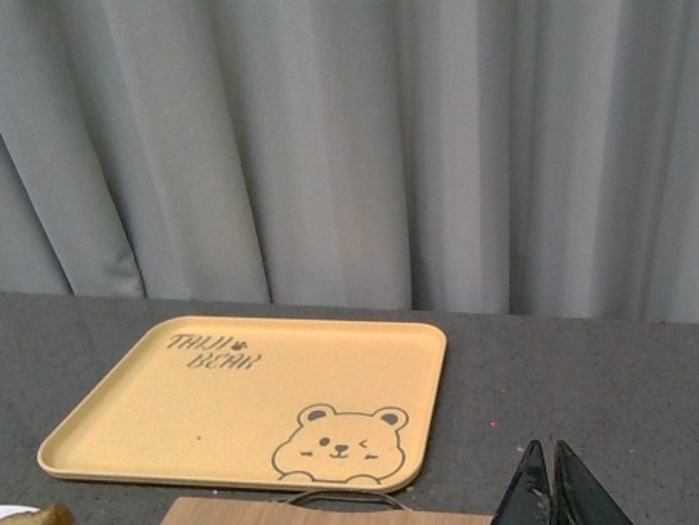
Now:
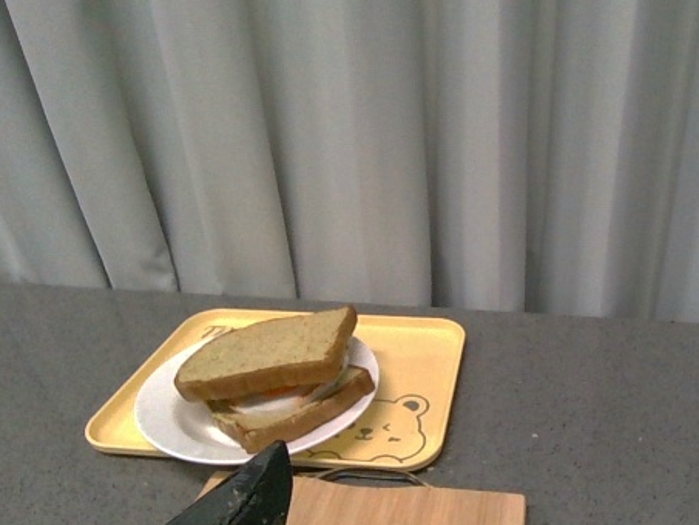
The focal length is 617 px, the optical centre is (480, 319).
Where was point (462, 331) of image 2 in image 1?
[442, 336]
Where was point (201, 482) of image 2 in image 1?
[163, 509]
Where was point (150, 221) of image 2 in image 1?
[112, 224]
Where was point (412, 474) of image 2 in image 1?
[390, 496]
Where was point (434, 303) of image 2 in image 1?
[414, 306]
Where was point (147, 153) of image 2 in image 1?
[105, 152]
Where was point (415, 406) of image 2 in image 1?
[394, 420]
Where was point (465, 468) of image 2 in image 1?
[446, 487]
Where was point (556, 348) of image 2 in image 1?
[542, 353]
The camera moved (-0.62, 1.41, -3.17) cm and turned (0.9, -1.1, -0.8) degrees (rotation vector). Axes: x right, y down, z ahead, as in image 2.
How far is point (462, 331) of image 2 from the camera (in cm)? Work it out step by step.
In image 1: (442, 336)
Lens distortion: small
Corrected for the turn = (442, 336) rotated by (-0.9, 1.1, 0.8) degrees = (454, 345)
Disparity in y = 345 - 331 = 14 px
Pixels from centre = 345 - 319 = 26 px
Depth = (focal length * move down - pixels from centre * move ahead) / disparity = (617 * 1.41 - 26 * (-3.17)) / 14 = (869.97 - (-82.42)) / 14 = 952.39 / 14 = 68.0 cm
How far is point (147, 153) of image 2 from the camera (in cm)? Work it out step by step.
In image 1: (105, 152)
Lens distortion: small
Corrected for the turn = (105, 152) rotated by (-0.9, 1.1, 0.8) degrees = (125, 159)
Disparity in x = 125 - 147 = -22 px
Pixels from centre = 125 - 480 = -355 px
Depth = (focal length * move right - pixels from centre * move ahead) / disparity = (617 * (-0.62) - (-355) * (-3.17)) / (-22) = (-382.54 - 1125.35) / (-22) = -1507.89 / (-22) = 68.5 cm
